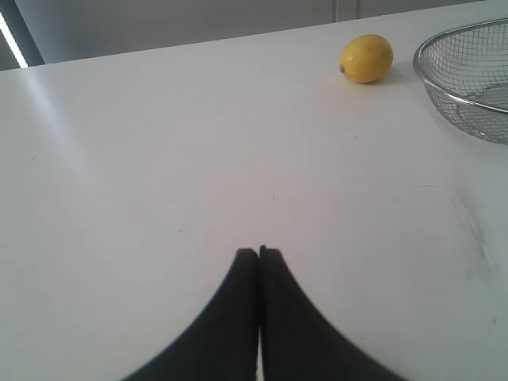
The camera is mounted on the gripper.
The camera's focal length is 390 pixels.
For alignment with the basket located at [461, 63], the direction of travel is right.
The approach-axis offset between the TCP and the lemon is 37.9 centimetres.
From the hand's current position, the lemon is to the right.
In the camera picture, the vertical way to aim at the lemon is up.
